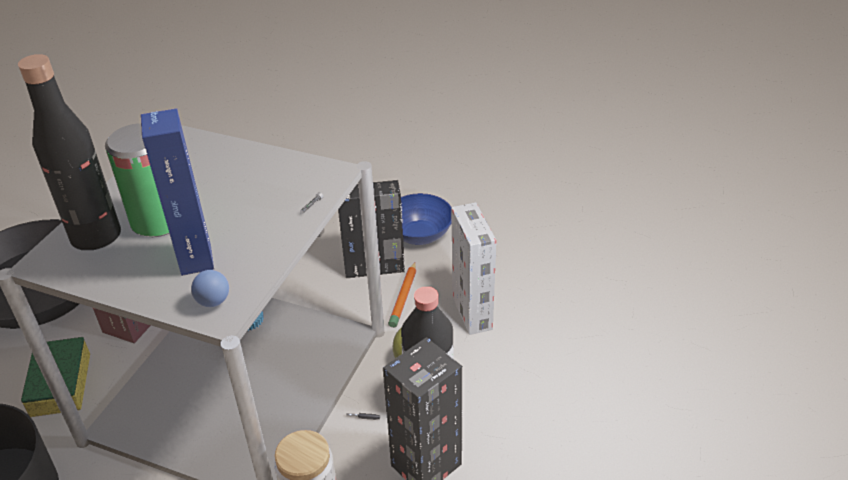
Input: How much more distant from the viewpoint is the surface at (736,169) than the box at (424,412)? I need it in metres. No need to be exact.
Output: 0.6 m.
Input: How far away from the viewer does the surface at (439,129) sit? I need it in metres. No need to be exact.
Output: 1.8 m.
Input: Work out how far the surface at (122,413) is from the surface at (310,226). I need it in metres. No need to be exact.
Output: 0.4 m.
Input: I need the actual distance from the sponge at (71,370) to the box at (424,412), not the on-screen one. I need it in metres. No need to be exact.
Output: 0.6 m.
Input: Quick check: how far is the surface at (585,248) from the surface at (326,176)? I need it in metres. No need to be exact.
Output: 0.5 m.
Input: How far is the sponge at (71,370) from me, looking through this camera? I need it in metres. No need to be exact.
Output: 1.2 m.
